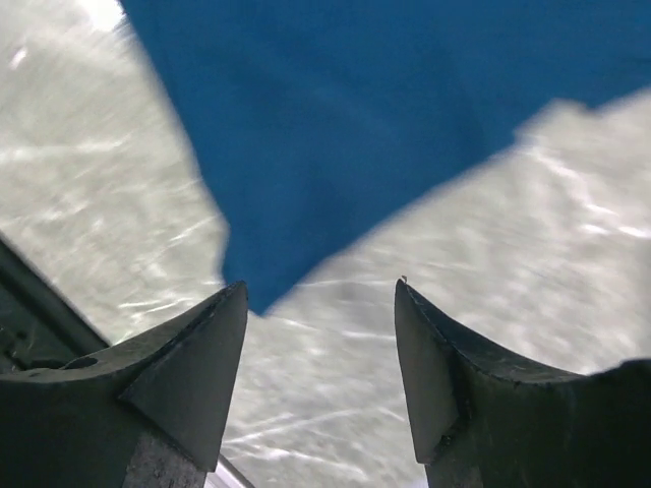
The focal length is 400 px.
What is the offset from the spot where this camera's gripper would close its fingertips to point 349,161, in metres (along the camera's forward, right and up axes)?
(0.081, 0.014, 0.065)

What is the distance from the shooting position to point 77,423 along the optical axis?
5.3cm

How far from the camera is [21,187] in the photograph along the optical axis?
214mm

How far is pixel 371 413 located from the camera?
32.3cm

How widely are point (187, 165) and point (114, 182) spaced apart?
42 mm

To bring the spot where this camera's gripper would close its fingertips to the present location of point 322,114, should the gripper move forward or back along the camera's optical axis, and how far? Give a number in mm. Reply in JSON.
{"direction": "forward", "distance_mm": 68}

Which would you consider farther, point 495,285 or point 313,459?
point 313,459

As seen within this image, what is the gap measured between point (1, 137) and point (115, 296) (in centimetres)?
10.4

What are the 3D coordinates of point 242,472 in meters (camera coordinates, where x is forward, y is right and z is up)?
(0.334, -0.077, -0.194)

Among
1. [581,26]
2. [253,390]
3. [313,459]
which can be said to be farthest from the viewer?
[313,459]

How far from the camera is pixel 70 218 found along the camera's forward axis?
0.22 m

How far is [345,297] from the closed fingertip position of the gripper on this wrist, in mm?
124

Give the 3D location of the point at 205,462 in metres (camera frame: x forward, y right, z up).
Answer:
(0.101, -0.033, -0.056)

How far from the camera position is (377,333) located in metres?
0.29

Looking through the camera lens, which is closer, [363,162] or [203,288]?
[363,162]

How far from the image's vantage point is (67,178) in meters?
0.21

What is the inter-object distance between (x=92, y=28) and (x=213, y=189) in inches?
3.69

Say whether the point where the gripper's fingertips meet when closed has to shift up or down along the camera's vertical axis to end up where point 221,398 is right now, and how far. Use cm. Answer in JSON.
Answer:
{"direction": "down", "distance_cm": 2.7}

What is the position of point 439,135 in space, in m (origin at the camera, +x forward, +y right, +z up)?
(0.231, 0.061, 0.062)

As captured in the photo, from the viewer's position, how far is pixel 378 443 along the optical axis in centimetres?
34.0

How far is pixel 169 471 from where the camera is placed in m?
0.08

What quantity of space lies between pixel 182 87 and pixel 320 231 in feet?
0.36

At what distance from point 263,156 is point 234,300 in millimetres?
116

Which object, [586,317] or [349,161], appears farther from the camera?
[586,317]

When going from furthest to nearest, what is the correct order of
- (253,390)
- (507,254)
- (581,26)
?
(253,390)
(507,254)
(581,26)

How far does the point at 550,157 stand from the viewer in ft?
0.81
